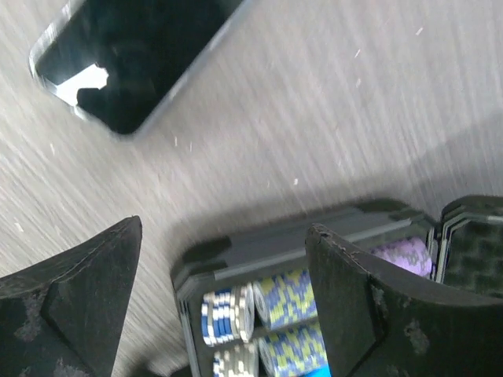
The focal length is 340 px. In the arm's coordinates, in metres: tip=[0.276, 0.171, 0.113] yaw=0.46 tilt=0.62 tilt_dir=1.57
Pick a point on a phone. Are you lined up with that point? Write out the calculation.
Phone: pixel (114, 54)
Spot straight below the gripper: (178, 166)
Offset right in the picture ≈ -0.037 m
Offset up in the picture ≈ 0.075 m
Picture right, in the arm's axes = (cos(yaw), sin(yaw)) = (cos(0.46), sin(0.46)) = (0.896, 0.444)
Picture up, in the arm's axes = (-sin(yaw), cos(yaw)) = (-0.444, 0.896)
Move = offset right · picture right + offset up · picture up = -0.037 · (0.896, 0.444) + 0.075 · (-0.444, 0.896) = (-0.066, 0.051) m
Target = tip + move = (0.276, 0.171) + (-0.066, 0.051) = (0.210, 0.222) m
Distance to move = √((-0.066)² + 0.051²) = 0.083 m
Lined up (within 0.02 m)? 0.083 ≥ 0.02, so no
